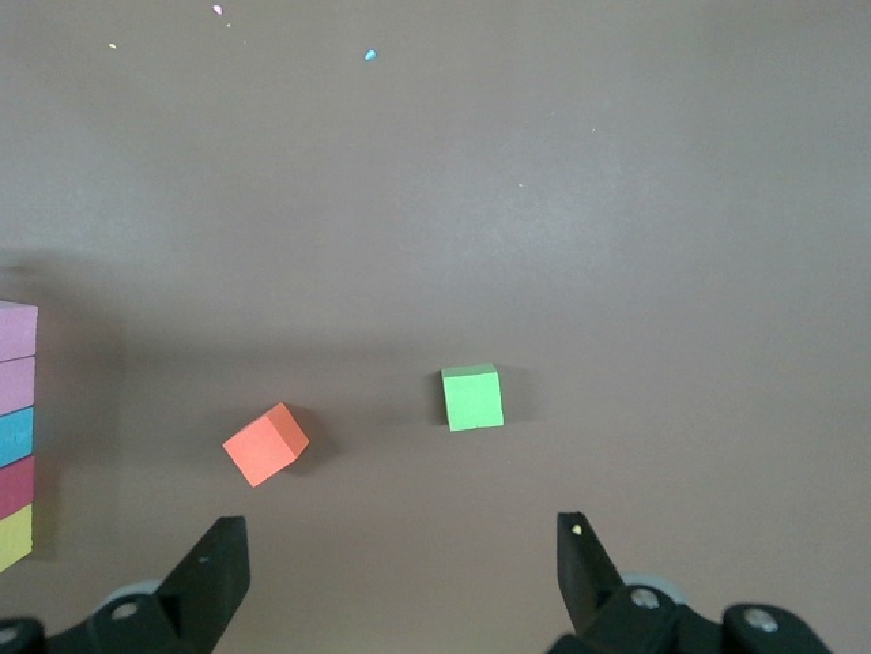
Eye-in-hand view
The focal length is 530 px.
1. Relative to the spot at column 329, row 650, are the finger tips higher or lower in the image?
In the image, the finger tips appear higher than the spot at column 329, row 650.
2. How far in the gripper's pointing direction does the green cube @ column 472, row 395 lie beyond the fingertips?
Around 16 in forward.
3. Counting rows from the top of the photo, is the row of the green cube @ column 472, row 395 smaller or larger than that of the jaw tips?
The row number is smaller for the green cube @ column 472, row 395.
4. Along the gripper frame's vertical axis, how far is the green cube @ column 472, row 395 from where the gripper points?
Move the gripper 2 in down.
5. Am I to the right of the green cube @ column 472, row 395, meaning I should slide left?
no
